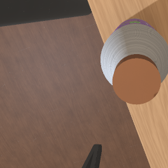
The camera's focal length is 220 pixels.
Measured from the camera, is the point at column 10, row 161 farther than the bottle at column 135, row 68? Yes
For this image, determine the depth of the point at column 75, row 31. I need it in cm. 113.6cm
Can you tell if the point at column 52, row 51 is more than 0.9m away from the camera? Yes
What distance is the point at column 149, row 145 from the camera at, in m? 0.355m
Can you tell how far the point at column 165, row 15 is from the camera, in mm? 286mm
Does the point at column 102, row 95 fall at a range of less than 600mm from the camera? No
